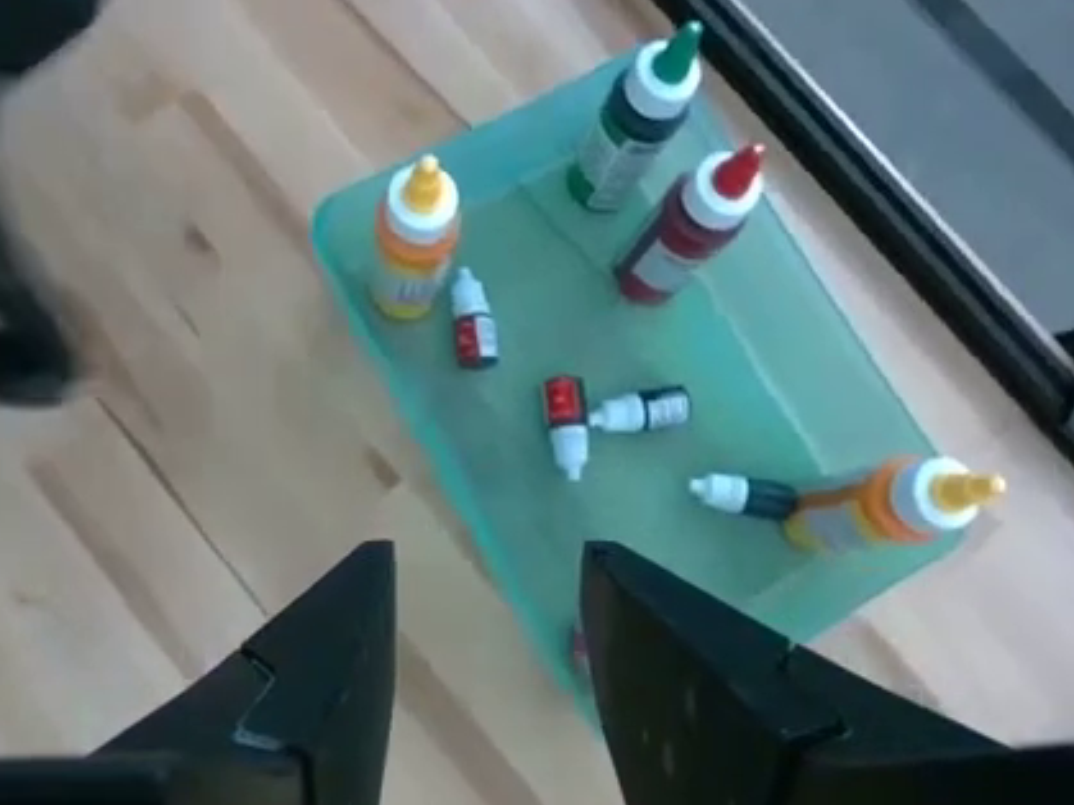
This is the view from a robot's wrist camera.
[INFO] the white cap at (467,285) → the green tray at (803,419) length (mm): 182
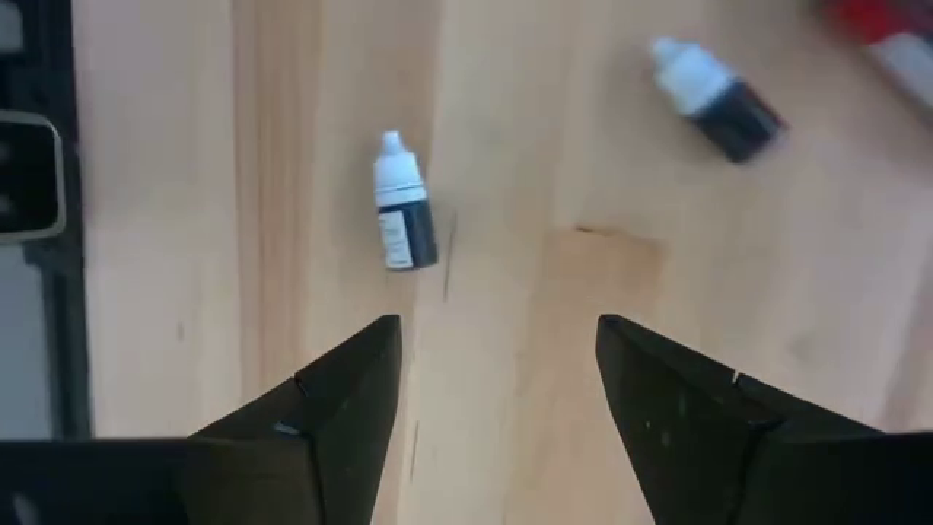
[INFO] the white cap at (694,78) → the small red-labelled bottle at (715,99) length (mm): 9
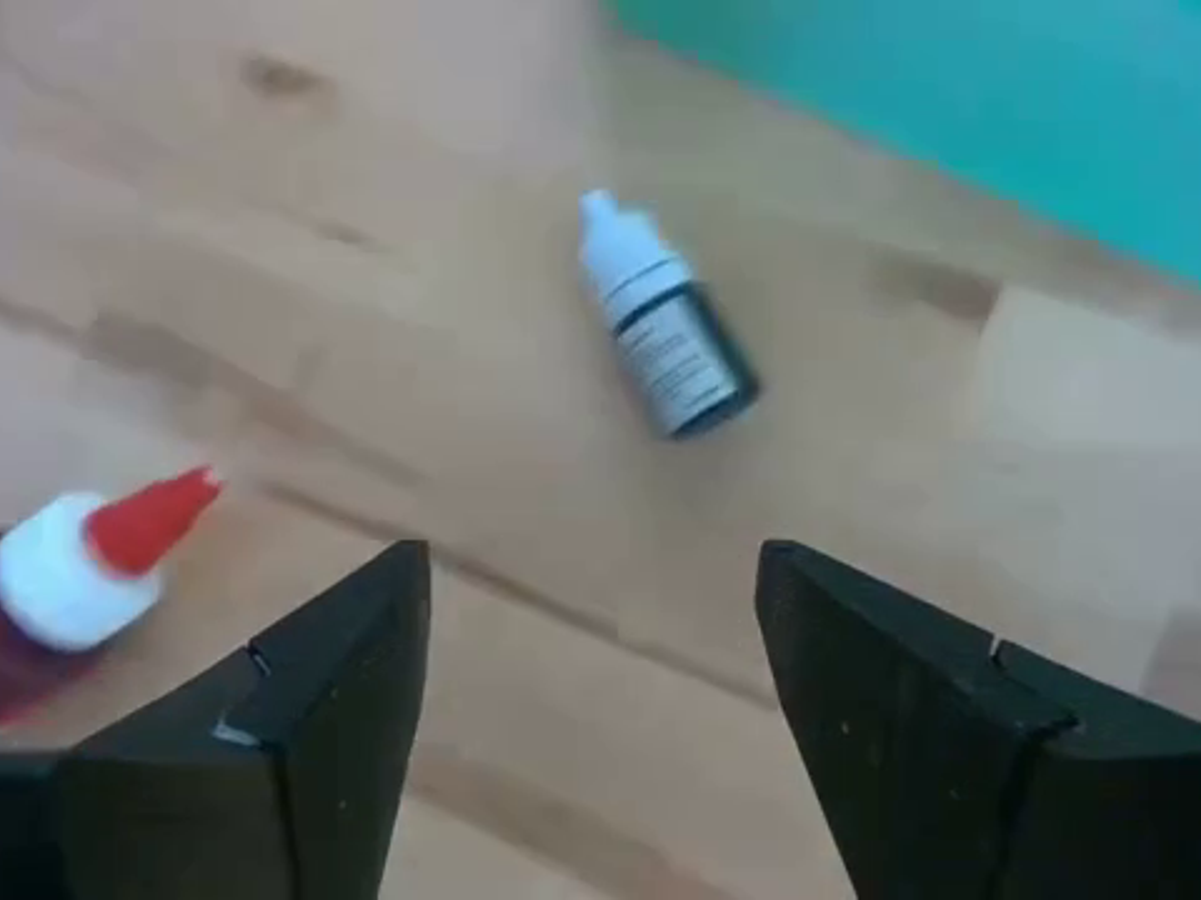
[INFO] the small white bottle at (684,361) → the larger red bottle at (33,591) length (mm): 125
